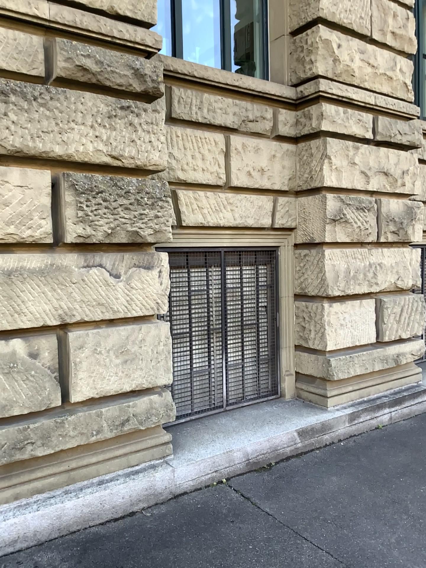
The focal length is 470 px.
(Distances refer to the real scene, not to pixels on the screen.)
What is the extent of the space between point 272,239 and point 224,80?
1484 millimetres

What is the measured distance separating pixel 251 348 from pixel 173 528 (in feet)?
6.72

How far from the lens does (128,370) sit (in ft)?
10.4

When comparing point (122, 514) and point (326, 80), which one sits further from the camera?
point (326, 80)

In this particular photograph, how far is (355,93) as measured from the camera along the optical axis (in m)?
4.57

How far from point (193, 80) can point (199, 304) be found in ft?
6.30

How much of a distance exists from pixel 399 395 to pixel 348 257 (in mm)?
1557

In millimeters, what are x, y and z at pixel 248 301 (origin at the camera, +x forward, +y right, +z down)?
(4594, 356, 234)

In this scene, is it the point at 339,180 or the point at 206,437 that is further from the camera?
the point at 339,180

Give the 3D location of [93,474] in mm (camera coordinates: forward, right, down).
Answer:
(3098, -783, 1298)

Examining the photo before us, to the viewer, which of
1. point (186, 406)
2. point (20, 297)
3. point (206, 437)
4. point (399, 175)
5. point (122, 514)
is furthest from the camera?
point (399, 175)

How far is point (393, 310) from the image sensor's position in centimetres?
484

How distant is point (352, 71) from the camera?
14.9ft

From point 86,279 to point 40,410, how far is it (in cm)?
84

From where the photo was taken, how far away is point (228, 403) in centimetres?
452

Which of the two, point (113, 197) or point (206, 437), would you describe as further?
point (206, 437)

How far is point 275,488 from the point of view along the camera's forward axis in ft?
11.0

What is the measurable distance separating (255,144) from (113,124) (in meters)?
1.62

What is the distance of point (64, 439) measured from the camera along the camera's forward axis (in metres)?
2.92

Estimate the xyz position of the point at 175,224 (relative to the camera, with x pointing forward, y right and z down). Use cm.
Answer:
(375, -29, -43)

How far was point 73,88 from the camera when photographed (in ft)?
9.70

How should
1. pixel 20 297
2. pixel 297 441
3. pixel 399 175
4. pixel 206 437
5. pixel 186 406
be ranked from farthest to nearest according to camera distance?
pixel 399 175
pixel 186 406
pixel 297 441
pixel 206 437
pixel 20 297

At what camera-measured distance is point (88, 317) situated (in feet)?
9.88
